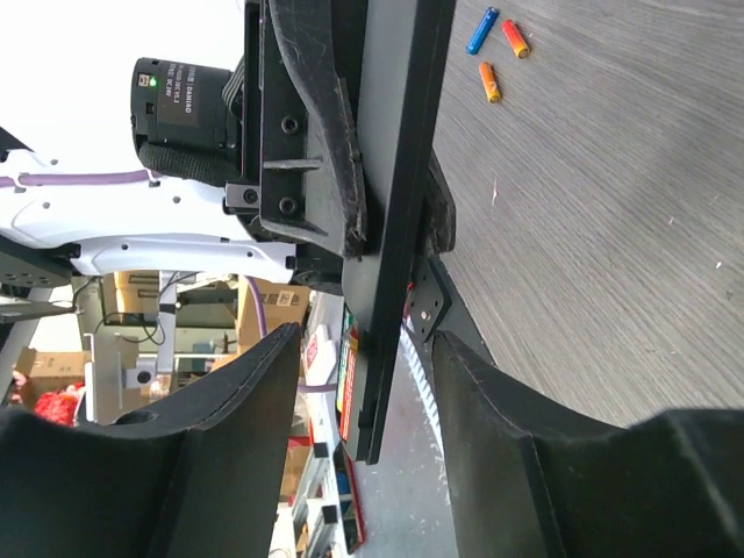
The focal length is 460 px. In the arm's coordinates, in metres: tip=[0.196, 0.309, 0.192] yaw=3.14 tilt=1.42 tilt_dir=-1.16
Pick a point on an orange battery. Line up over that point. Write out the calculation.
Orange battery: pixel (486, 70)
Spot straight below the gripper: (365, 333)
Gap right in the image ≈ -0.140 m (measured parallel to the ground, though from here the point appears right of the landing spot)
Gap up in the image ≈ 0.260 m
Image right, in the arm's axes = (cos(yaw), sin(yaw)) = (cos(3.14), sin(3.14)) = (-1.000, 0.002)
Image up, in the arm's axes = (-sin(yaw), cos(yaw)) = (-0.002, -1.000)
Move = gap right × image right + gap up × image up = -0.140 × (-1.000, 0.002) + 0.260 × (-0.002, -1.000) = (0.139, -0.260) m
Target = tip + move = (0.196, 0.309) + (0.139, -0.260) = (0.335, 0.049) m
Length of the move = √(0.139² + (-0.260)²) = 0.295 m
Lined up before moving (within 0.02 m)? 0.295 ≥ 0.02, so no
